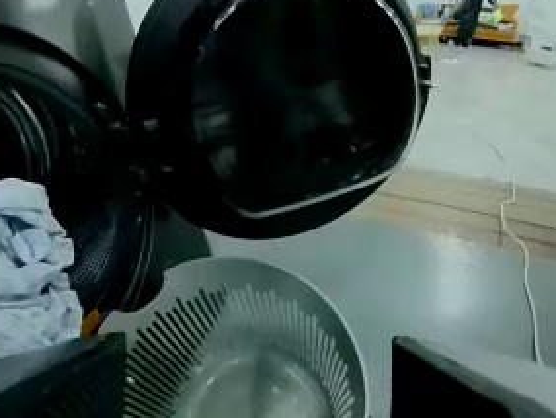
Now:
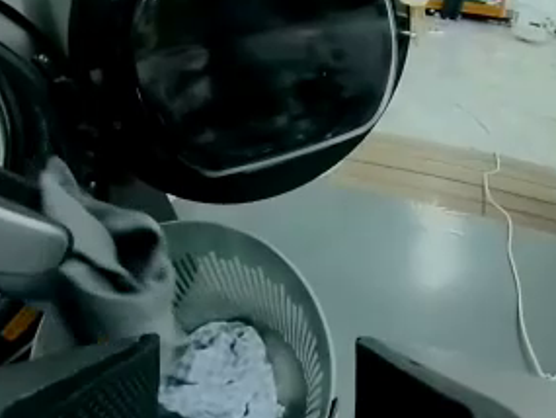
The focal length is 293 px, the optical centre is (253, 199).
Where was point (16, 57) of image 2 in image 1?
[73, 102]
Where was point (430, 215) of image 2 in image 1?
[448, 247]
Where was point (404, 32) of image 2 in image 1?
[426, 81]
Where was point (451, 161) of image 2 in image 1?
[468, 191]
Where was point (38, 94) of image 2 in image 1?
[92, 138]
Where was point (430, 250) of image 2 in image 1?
[449, 281]
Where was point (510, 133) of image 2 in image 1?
[525, 160]
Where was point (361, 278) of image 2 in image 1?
[384, 308]
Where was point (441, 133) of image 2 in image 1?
[458, 163]
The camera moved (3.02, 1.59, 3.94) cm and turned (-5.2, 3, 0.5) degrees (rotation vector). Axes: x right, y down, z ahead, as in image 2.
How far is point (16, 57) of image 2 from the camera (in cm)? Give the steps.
In image 1: (73, 102)
Lens distortion: too large to triangulate
Depth ≈ 26.1 cm
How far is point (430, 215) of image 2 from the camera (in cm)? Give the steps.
In image 1: (448, 247)
Lens distortion: too large to triangulate
Depth ≈ 69.7 cm
